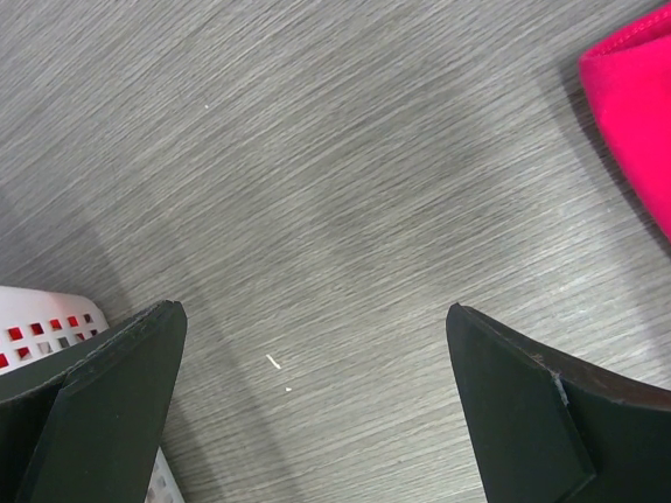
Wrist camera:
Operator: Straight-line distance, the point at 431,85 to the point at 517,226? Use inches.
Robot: roughly 3.0 inches
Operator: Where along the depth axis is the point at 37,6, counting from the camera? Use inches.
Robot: Roughly 10.8 inches.
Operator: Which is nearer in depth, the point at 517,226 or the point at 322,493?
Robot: The point at 517,226 is in front.
